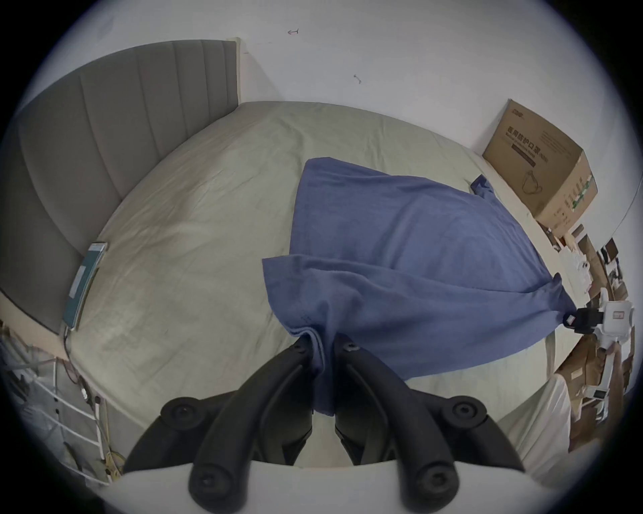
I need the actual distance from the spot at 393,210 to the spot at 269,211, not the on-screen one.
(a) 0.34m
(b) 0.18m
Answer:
(b) 0.18m
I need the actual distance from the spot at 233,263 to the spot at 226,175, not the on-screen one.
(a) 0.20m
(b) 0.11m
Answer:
(a) 0.20m
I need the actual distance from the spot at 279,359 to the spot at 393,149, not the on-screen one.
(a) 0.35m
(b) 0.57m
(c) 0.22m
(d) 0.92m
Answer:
(b) 0.57m
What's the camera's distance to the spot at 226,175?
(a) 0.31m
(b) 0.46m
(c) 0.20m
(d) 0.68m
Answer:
(a) 0.31m
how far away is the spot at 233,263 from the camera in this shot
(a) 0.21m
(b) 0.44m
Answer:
(a) 0.21m
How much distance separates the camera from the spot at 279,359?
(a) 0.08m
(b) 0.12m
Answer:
(a) 0.08m
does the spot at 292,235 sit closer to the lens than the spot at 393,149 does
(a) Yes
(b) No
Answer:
(a) Yes
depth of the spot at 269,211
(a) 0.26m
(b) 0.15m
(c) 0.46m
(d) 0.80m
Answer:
(a) 0.26m
